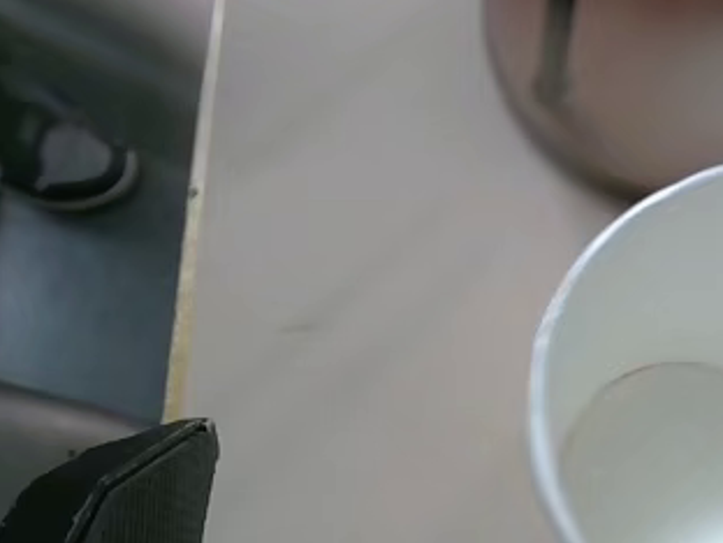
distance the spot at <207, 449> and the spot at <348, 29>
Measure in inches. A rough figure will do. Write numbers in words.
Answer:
seven inches
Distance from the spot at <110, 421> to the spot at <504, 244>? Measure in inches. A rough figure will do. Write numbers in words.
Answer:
ten inches
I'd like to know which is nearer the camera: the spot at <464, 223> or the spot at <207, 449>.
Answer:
the spot at <207, 449>
